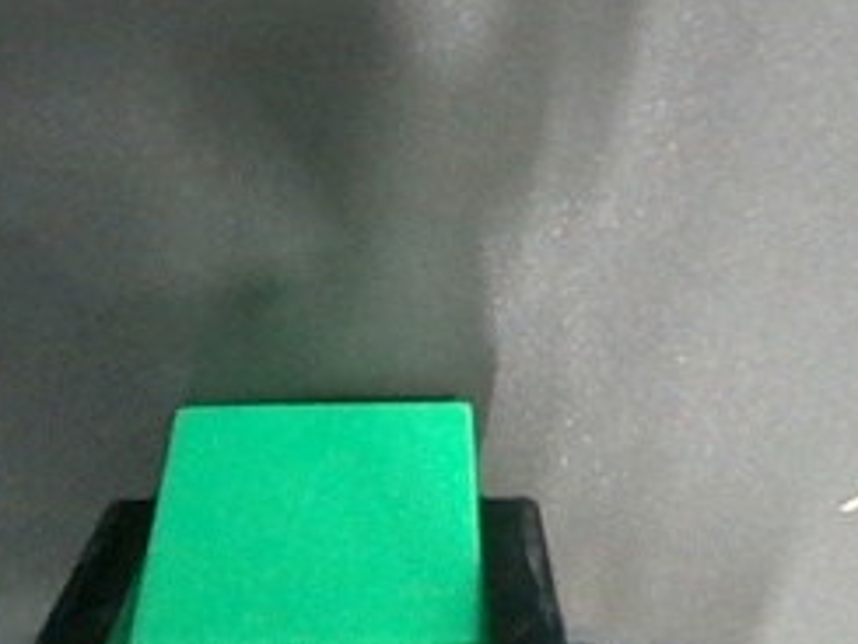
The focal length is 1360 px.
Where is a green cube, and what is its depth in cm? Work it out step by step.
Position in the image: (309, 614)
Opposite edges: (130, 636), (481, 627)
Apparent span = sqrt((481 - 130)^2 + (636 - 627)^2) = 351 px
Real span ≈ 3.3 cm
Depth = focal length * real span / apparent span = 1360 * 3.3 / 351 = 12.8 cm
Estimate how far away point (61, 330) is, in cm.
15.3
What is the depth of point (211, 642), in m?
0.129
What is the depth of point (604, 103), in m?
0.146
